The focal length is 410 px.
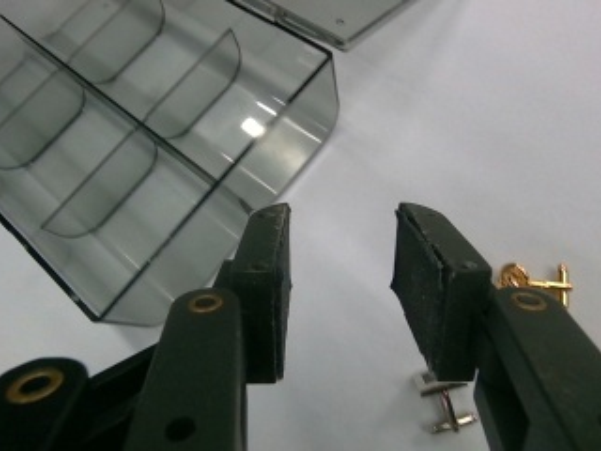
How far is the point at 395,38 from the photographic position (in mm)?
198

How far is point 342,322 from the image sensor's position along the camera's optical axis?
159 mm

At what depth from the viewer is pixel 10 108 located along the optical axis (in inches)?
9.02

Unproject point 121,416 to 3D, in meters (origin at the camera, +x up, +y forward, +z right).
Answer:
(-0.028, 0.062, -0.027)

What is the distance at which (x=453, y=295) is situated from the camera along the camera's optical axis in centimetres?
7.2

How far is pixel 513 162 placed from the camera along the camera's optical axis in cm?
16.5

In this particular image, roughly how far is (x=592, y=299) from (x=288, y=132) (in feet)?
0.416

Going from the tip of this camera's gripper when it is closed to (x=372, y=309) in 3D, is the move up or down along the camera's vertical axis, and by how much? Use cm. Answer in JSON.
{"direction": "down", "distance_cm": 2.6}

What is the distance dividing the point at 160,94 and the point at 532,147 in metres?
0.178

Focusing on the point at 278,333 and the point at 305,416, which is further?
the point at 305,416

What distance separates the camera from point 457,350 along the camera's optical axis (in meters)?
0.076

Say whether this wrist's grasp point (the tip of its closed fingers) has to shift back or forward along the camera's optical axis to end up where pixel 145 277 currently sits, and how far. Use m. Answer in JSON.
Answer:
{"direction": "forward", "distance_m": 0.024}

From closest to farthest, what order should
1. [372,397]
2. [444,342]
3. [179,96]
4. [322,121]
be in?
[444,342]
[372,397]
[322,121]
[179,96]

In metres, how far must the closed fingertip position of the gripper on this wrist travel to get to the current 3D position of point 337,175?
0.074

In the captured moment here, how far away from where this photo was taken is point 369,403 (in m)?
0.147

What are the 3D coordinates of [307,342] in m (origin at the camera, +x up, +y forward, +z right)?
(-0.046, 0.159, 0.003)

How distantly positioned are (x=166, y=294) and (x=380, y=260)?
0.083m

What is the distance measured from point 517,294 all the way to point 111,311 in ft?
0.385

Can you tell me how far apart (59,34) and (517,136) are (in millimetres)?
254

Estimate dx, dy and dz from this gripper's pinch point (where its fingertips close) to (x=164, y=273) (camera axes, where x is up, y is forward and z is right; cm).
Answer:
(-1.0, 3.2, -6.1)

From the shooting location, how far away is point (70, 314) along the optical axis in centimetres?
18.5

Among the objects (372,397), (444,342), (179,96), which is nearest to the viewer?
(444,342)

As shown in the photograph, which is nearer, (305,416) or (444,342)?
(444,342)

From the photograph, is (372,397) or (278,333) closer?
(278,333)

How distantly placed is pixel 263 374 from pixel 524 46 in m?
0.189

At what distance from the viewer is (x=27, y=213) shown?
8.00 inches

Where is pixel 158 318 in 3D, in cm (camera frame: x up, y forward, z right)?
(-3.6, 16.1, -5.5)
